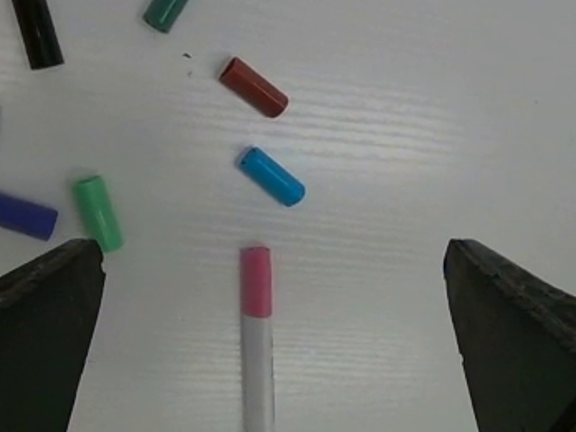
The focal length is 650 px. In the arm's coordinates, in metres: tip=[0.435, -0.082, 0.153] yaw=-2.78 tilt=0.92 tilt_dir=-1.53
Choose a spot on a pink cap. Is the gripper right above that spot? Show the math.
Pink cap: pixel (254, 257)
Spot straight below the gripper: (159, 209)
Gap right in the picture ≈ 0.041 m
Gap up in the picture ≈ -0.023 m
Picture right, in the arm's axes = (cos(yaw), sin(yaw)) = (cos(-2.78), sin(-2.78)) = (-0.935, -0.354)
Picture up, in the arm's axes = (-sin(yaw), cos(yaw)) = (0.354, -0.935)
Move = gap right · picture right + gap up · picture up = 0.041 · (-0.935, -0.354) + (-0.023) · (0.354, -0.935) = (-0.046, 0.007) m
Goal = tip + move = (0.435, -0.082) + (-0.046, 0.007) = (0.389, -0.075) m
Length of the move = √((-0.046)² + 0.007²) = 0.047 m
Lined up (within 0.02 m)? 0.047 ≥ 0.02, so no
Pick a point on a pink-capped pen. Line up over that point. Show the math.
Pink-capped pen: pixel (257, 364)
Spot straight below the gripper: (159, 209)
Gap right in the picture ≈ 0.044 m
Gap up in the picture ≈ -0.073 m
Picture right, in the arm's axes = (cos(yaw), sin(yaw)) = (cos(-2.78), sin(-2.78)) = (-0.935, -0.354)
Picture up, in the arm's axes = (-sin(yaw), cos(yaw)) = (0.354, -0.935)
Move = gap right · picture right + gap up · picture up = 0.044 · (-0.935, -0.354) + (-0.073) · (0.354, -0.935) = (-0.067, 0.053) m
Goal = tip + move = (0.435, -0.082) + (-0.067, 0.053) = (0.368, -0.029) m
Length of the move = √((-0.067)² + 0.053²) = 0.085 m
Lined up already (within 0.02 m)? 0.085 ≥ 0.02, so no
